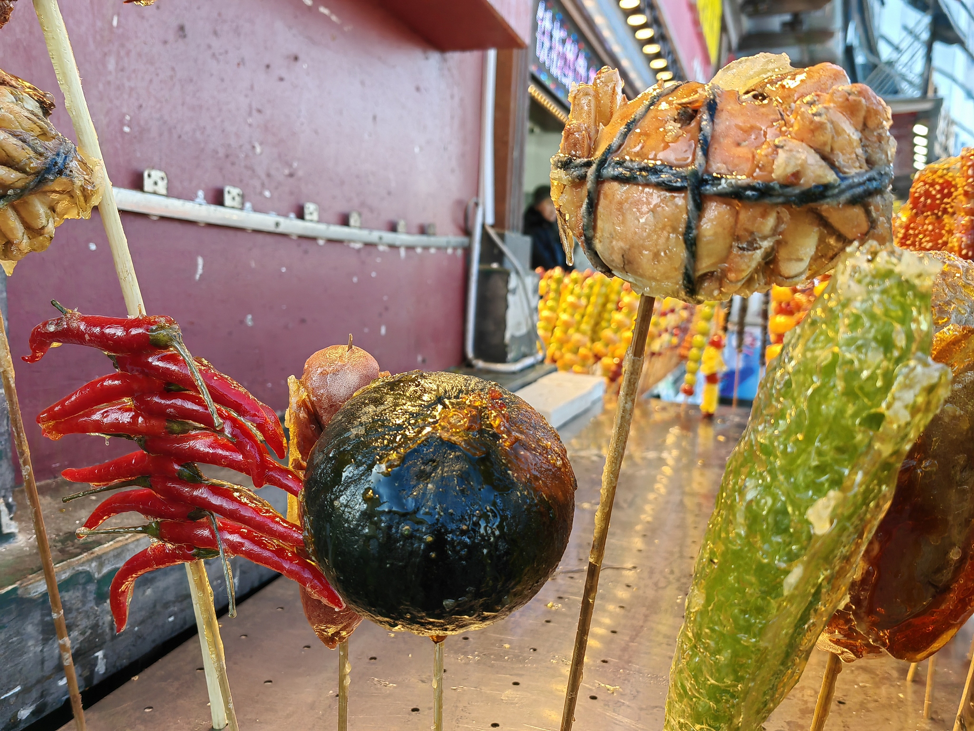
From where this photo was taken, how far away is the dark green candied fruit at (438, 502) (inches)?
10.4 in
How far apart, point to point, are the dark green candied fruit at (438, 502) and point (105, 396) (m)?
0.166 m
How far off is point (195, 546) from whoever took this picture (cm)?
33.7 cm
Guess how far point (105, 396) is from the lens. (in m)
0.328 m
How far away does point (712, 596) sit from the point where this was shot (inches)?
10.1 in
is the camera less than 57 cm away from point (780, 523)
yes
